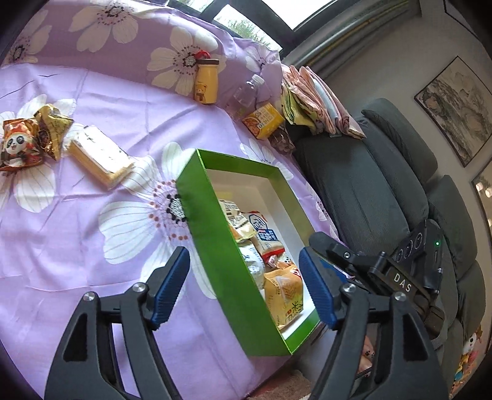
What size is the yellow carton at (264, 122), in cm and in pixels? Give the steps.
Actual size ≈ 9.7 cm
Edge pixels: (254, 110), (273, 132)
Size in pixels = √((273 - 254)² + (132 - 110)²) = 29 px
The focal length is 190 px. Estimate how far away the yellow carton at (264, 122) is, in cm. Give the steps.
Distance = focal length · actual size / size in pixels = 190 · 9.7 / 29 = 63.6 cm
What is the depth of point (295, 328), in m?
0.212
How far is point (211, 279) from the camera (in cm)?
21.6
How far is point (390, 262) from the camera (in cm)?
10.2
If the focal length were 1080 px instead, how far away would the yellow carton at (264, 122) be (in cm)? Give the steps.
Distance = focal length · actual size / size in pixels = 1080 · 9.7 / 29 = 361.2 cm
